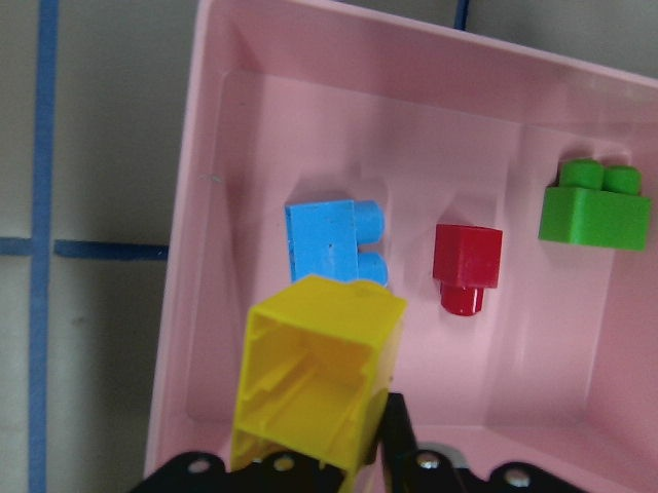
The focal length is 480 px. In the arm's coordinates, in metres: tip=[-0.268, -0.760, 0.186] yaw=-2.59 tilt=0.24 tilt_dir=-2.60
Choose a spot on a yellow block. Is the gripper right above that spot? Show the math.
Yellow block: pixel (330, 370)
Going straight down, the gripper lands at: (292, 304)
Gap right in the image ≈ -0.016 m (as if seen from straight overhead; perspective puts the point's pixel right of the landing spot)
Gap up in the image ≈ 0.025 m (as if seen from straight overhead; perspective puts the point's pixel below the landing spot)
Image right, in the arm's axes = (cos(yaw), sin(yaw)) = (cos(-2.59), sin(-2.59)) = (-0.852, -0.524)
Image up, in the arm's axes = (-sin(yaw), cos(yaw)) = (0.524, -0.852)
Move = gap right × image right + gap up × image up = -0.016 × (-0.852, -0.524) + 0.025 × (0.524, -0.852) = (0.027, -0.013) m
Target = tip + move = (-0.268, -0.760) + (0.027, -0.013) = (-0.241, -0.773) m
Length of the move = √(0.027² + (-0.013)²) = 0.030 m
Lined up (within 0.02 m)? 0.030 ≥ 0.02, so no
